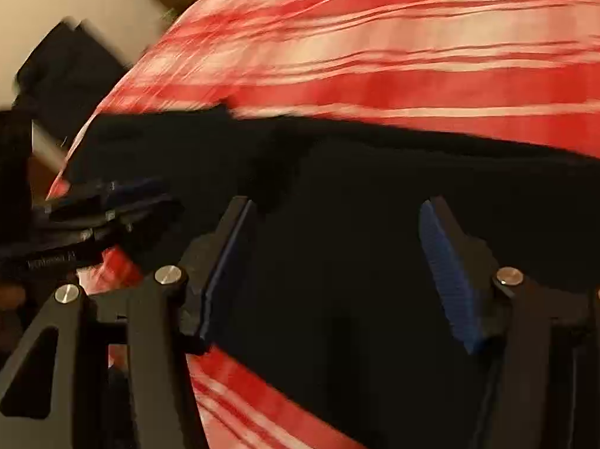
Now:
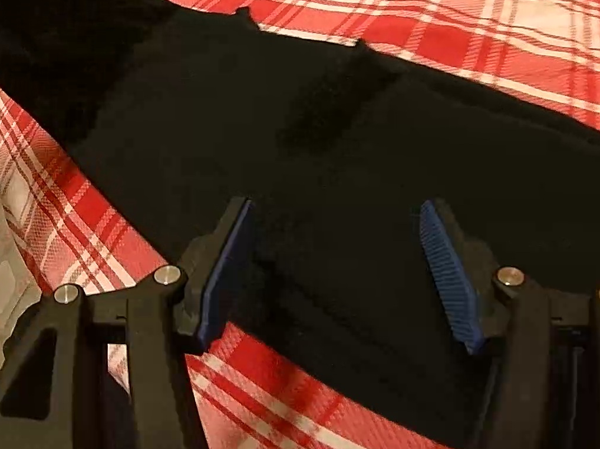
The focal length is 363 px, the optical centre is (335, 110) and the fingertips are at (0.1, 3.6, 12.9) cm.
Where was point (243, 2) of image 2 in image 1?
[227, 93]
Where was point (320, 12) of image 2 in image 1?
[289, 86]
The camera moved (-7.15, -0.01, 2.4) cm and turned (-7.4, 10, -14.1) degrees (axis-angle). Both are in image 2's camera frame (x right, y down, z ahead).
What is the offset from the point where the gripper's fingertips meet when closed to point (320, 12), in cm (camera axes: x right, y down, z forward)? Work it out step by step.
In image 1: (289, 86)
Lens distortion: small
With the camera's turn undone = (289, 86) rotated by (7.4, -10, 14.1) degrees = (235, 18)
Parallax in x = 235 - 320 = -85 px
Pixels from centre = 235 - 335 = -100 px
Depth = (focal length · move right - pixels from centre · move ahead) / parallax = (363 · (-7.15) - (-100) · 2.4) / (-85) = (-2595.45 - (-240)) / (-85) = -2355.45 / (-85) = 27.7 cm
Right of the camera ≈ -1.2 cm
Down from the camera ≈ -7.7 cm
From the fingertips = (right, down, depth) - fingertips = (-1.2, -7.7, 27.7) - (0.1, 3.6, 12.9) = (-1.3, -11.3, 14.8) cm
If I closed now, would that point be between the fingertips? no
